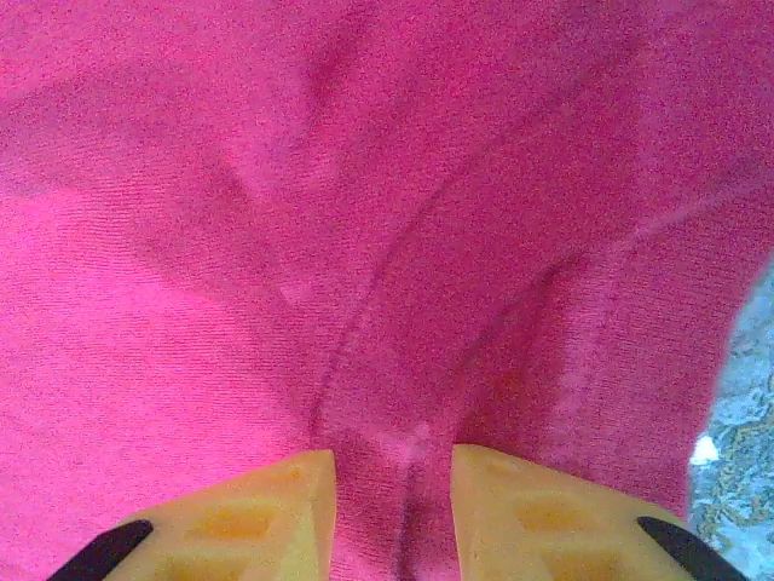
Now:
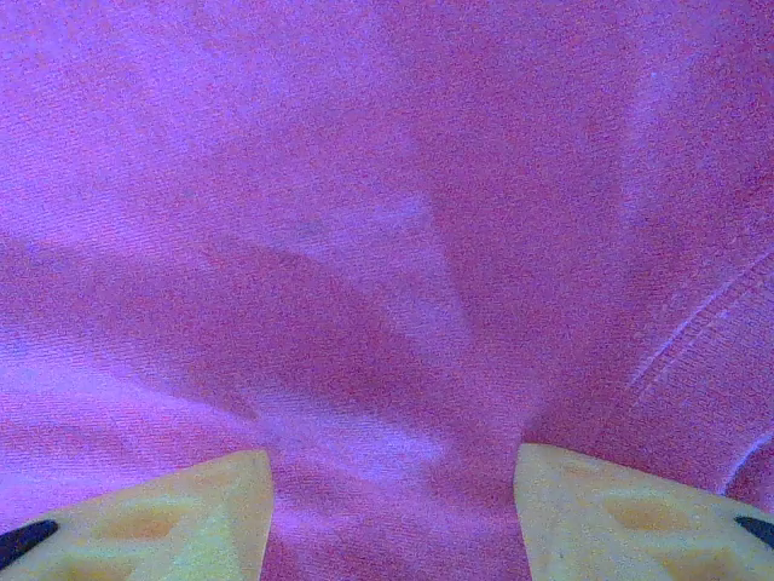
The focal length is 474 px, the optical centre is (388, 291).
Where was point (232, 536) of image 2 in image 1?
on the gripper
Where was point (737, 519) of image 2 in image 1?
on the gripper
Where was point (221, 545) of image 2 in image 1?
on the gripper
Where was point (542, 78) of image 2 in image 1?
out of view
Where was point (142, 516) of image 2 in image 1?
on the gripper
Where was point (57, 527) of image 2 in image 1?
on the gripper
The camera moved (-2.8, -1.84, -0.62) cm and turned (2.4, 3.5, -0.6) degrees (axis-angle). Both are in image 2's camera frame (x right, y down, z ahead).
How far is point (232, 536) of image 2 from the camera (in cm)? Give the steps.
Match in image 1: it moves with the camera, so can't triangulate
Estimated depth: about 7.4 cm
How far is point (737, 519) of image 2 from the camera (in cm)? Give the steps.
Match in image 1: it moves with the camera, so can't triangulate
Estimated depth: about 6.3 cm
